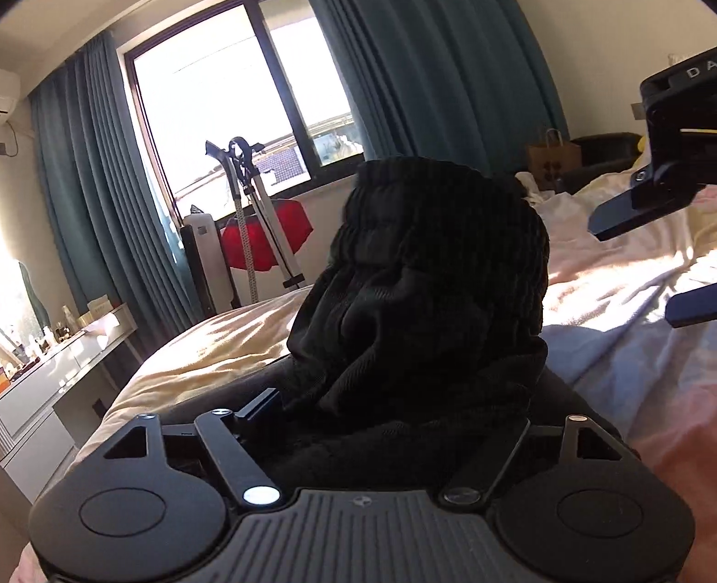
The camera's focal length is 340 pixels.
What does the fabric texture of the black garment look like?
It looks ribbed, with gathered, bunched-up folds toward the top.
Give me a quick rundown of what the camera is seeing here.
A bedroom with a black garment bunched up on a bed, right in front of dark gripper parts. Behind it there's a bright window with blue-grey curtains, and a stand-like object with something red next to it. A white dressing table with small items on it is off to the left.
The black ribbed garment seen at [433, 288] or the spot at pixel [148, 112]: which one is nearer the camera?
The black ribbed garment seen at [433, 288].
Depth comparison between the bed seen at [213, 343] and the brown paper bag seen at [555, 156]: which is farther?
The brown paper bag.
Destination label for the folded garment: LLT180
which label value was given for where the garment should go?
LLT180
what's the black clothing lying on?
a bed
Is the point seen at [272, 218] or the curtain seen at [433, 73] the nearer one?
The point seen at [272, 218].
